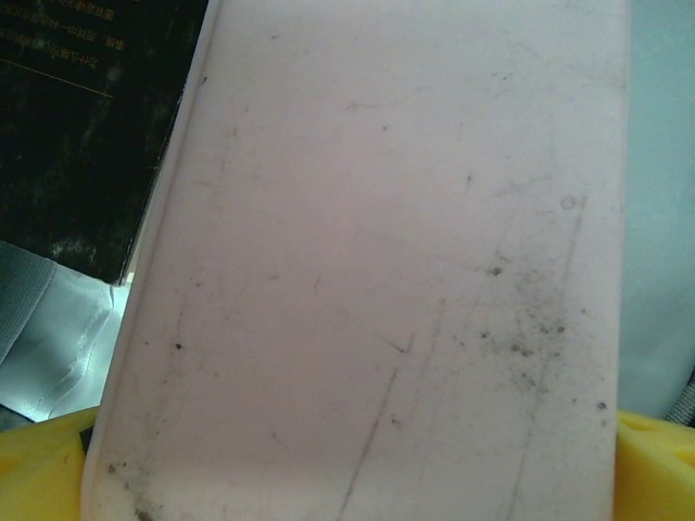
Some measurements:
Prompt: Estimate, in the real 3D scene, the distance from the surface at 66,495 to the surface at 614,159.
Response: 4 inches

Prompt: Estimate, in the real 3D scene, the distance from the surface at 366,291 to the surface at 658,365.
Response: 5 inches

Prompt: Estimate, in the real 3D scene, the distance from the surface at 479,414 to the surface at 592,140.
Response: 2 inches

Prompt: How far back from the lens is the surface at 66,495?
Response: 3 inches

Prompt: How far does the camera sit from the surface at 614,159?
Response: 3 inches

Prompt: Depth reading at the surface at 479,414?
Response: 3 inches

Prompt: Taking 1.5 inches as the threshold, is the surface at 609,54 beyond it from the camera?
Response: yep

